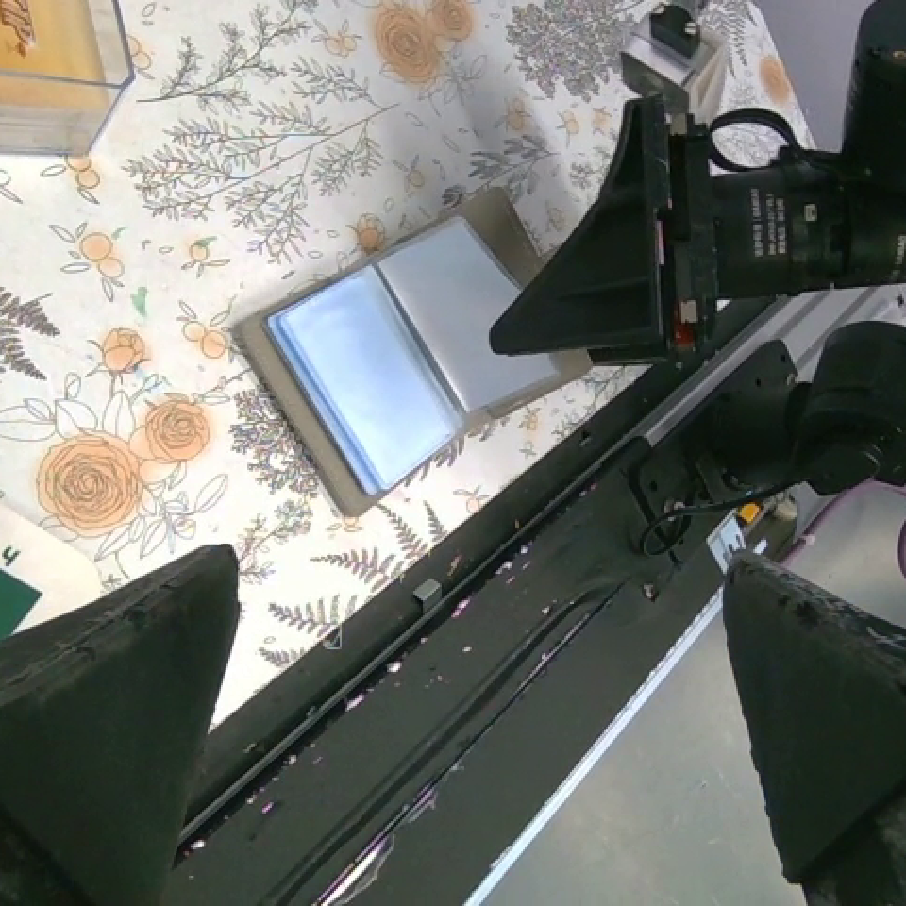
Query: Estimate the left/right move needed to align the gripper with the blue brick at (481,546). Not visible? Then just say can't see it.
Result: can't see it
